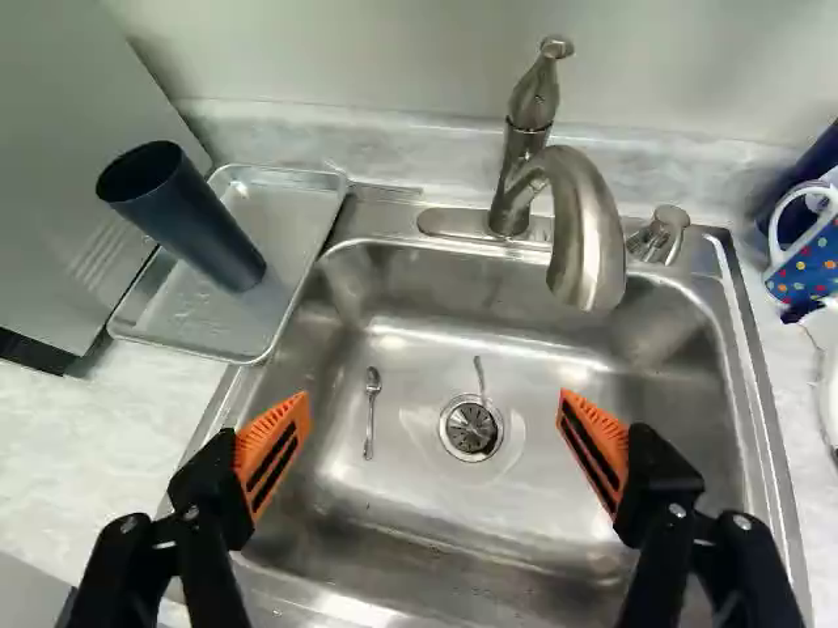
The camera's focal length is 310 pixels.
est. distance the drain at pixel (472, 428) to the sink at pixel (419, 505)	14.8 cm
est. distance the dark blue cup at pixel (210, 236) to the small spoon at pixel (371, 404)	35.4 cm
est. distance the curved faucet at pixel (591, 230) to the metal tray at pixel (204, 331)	45.4 cm
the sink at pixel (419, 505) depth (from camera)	49.7 cm
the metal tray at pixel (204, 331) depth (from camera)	40.8 cm
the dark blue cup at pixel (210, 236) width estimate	8.1 cm
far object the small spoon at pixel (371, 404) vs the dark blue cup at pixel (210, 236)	the small spoon
